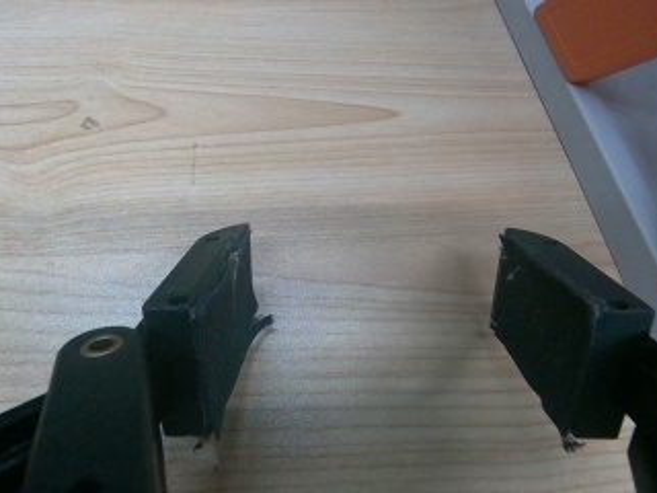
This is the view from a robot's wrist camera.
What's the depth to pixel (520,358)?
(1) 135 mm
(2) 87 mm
2
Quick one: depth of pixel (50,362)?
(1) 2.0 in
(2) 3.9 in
2
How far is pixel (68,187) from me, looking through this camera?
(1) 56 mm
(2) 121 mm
2
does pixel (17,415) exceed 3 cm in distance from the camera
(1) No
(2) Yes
2
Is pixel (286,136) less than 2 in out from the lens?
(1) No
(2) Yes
1
